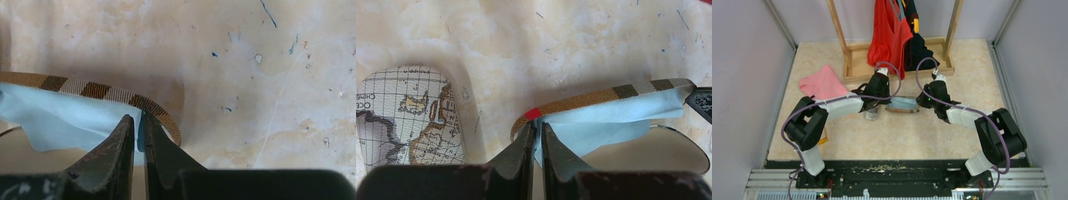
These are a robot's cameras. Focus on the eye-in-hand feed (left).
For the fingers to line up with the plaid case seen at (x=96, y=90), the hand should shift 2.6 centimetres left.
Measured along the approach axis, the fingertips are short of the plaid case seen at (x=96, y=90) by 2.3 centimetres.
